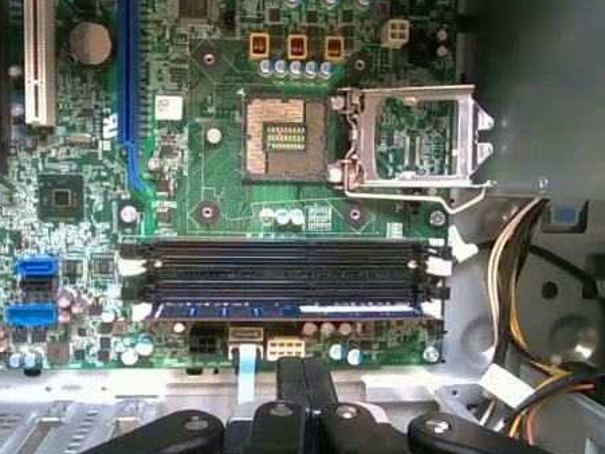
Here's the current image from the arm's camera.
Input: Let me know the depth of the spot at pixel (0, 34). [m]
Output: 0.237
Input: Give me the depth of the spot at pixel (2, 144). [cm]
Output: 24.3
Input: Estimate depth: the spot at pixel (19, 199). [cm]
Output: 25.1
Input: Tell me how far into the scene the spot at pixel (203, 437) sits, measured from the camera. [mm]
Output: 106
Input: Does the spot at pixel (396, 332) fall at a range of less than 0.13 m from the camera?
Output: no
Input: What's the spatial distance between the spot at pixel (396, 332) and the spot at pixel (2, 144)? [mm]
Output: 220
